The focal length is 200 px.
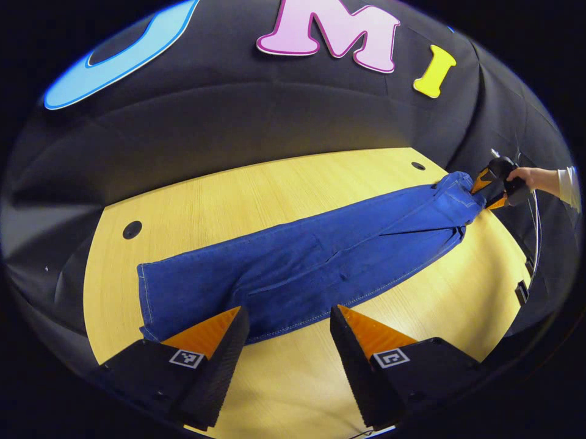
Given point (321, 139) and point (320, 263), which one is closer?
point (320, 263)

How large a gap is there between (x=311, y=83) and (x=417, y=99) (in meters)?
0.392

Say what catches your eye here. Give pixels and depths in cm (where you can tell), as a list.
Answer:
- waist (461,194)
- wooden bench (278,194): 40.5 cm

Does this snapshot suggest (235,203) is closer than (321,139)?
Yes

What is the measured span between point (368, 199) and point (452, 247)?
0.228 m

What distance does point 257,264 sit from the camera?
0.279 m

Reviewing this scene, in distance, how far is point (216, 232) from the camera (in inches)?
12.83

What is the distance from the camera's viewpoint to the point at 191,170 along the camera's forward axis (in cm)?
40.8

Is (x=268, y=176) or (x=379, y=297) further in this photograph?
(x=268, y=176)

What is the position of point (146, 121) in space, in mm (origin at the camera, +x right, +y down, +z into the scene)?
(-261, -204, 233)

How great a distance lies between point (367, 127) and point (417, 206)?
0.291 m

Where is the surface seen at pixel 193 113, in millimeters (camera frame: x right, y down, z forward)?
(-180, -223, 273)

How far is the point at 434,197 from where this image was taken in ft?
1.383

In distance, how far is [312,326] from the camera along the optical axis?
8.62 inches

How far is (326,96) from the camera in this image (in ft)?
1.128

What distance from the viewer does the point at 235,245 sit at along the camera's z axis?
1.000ft

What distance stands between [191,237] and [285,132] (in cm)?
32.9

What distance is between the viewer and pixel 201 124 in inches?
12.05
